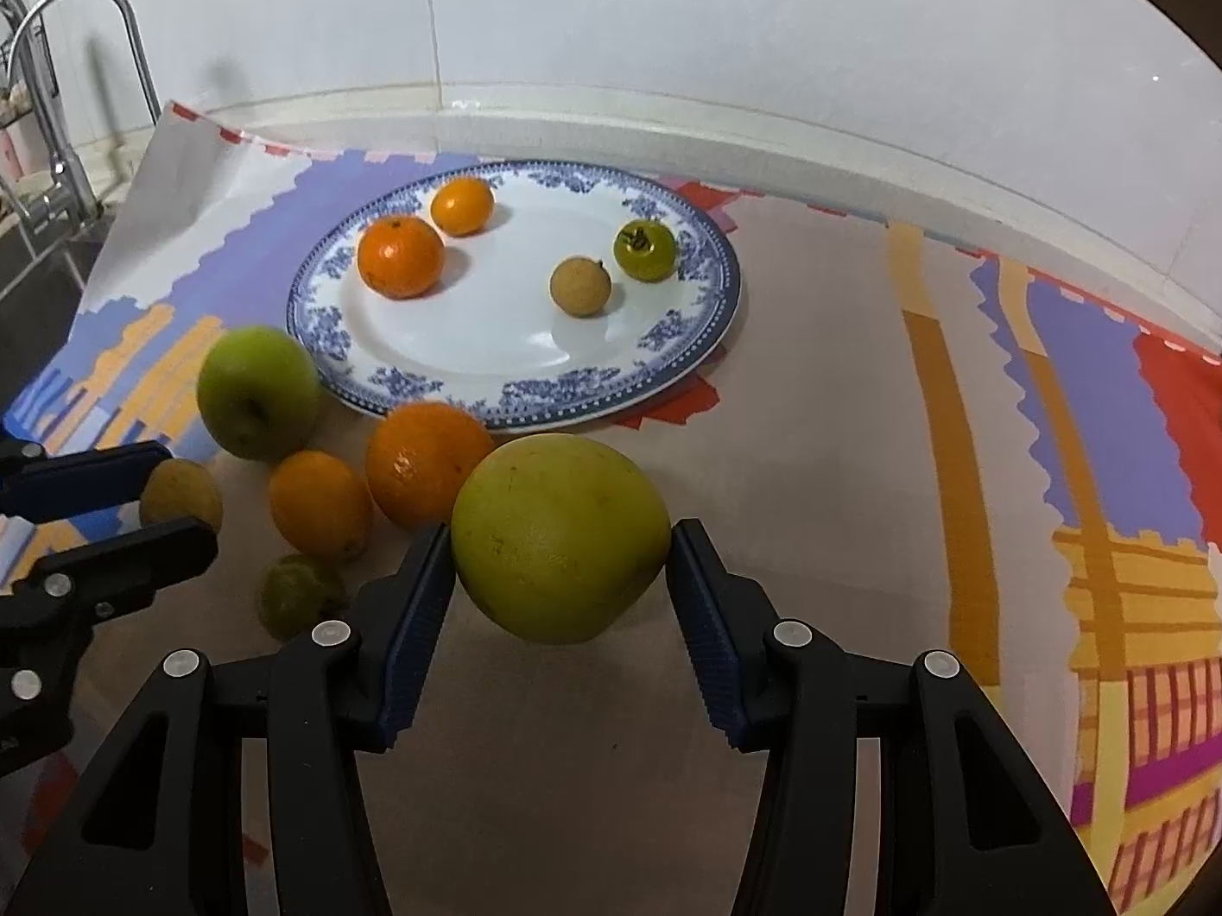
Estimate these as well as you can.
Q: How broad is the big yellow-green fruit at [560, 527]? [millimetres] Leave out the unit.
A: 45
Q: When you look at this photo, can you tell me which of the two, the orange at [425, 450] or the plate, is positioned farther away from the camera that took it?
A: plate
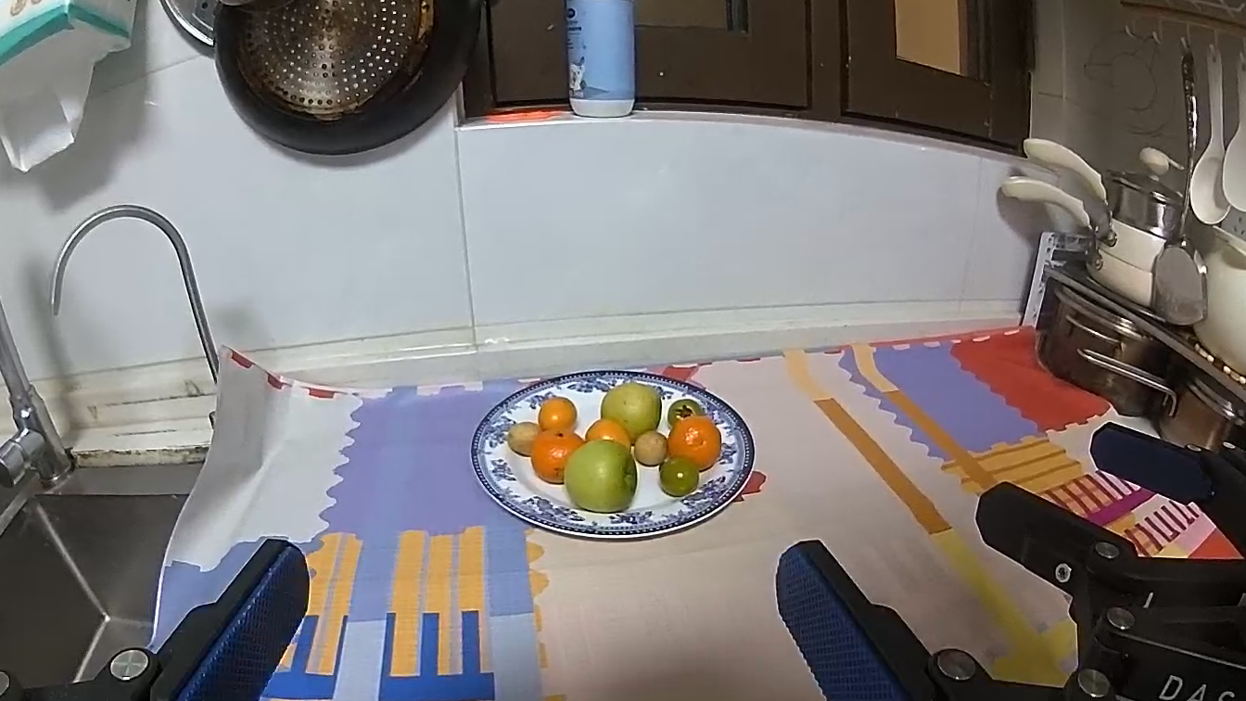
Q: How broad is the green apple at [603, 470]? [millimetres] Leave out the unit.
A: 48
